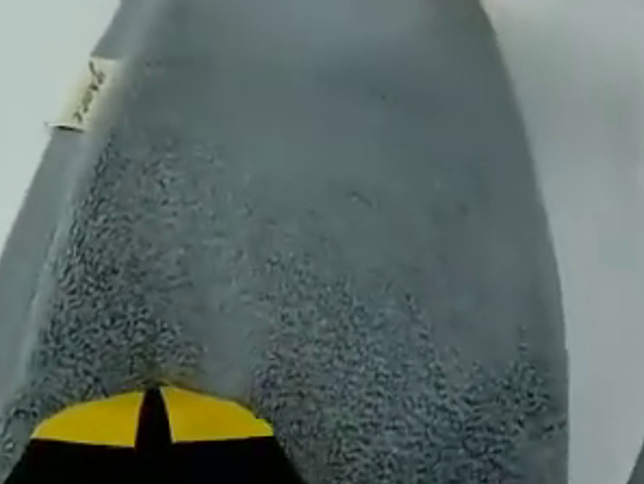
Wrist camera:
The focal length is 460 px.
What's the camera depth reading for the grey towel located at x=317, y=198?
15.0cm.

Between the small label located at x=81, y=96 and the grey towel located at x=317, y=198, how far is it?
10.1cm.

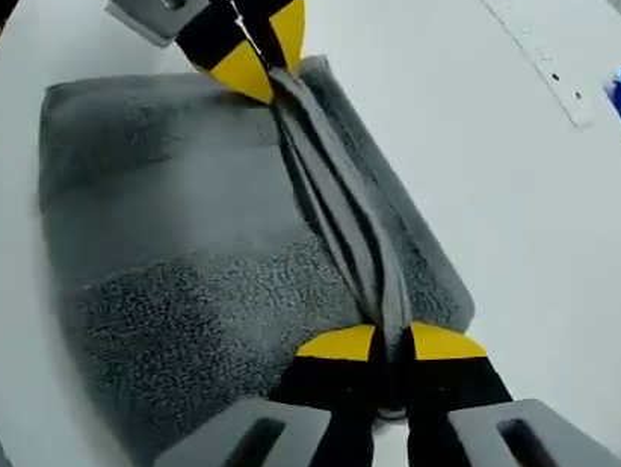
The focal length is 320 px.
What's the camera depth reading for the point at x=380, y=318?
12.3cm.

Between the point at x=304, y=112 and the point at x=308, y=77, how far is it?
3.1cm.

